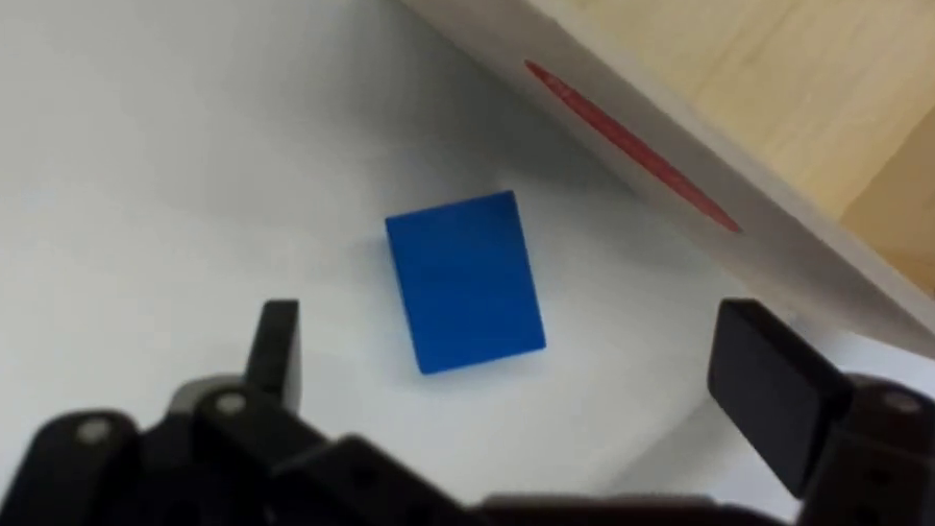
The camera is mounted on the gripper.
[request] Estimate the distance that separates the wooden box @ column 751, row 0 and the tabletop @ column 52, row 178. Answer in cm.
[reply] Around 17.1 centimeters.
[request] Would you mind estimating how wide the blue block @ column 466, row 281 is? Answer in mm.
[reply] Around 30 millimeters.
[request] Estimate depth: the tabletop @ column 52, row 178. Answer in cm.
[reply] Around 18.3 centimeters.
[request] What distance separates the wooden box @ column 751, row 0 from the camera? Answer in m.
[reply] Around 0.180 meters.
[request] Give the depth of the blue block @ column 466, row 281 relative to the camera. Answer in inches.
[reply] Around 6.8 inches.
